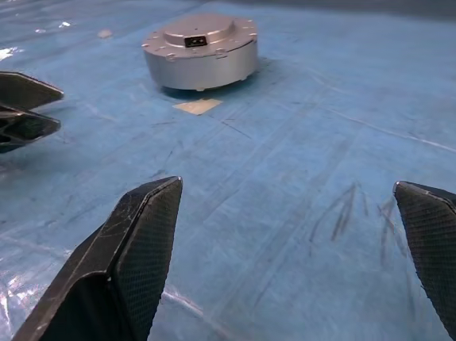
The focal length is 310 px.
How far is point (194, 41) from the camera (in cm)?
22.7
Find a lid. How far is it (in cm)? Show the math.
Location: (199, 28)
Edge pixels: (147, 63), (256, 39)
Span in pixels = √((256 − 147)² + (63 − 39)²) = 112 px
Physical span ≈ 8.5 cm
Depth = focal length × physical span ÷ span in pixels = 310 × 8.5 ÷ 112 = 23.5 cm
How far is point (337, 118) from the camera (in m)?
0.205
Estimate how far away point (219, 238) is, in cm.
13.7
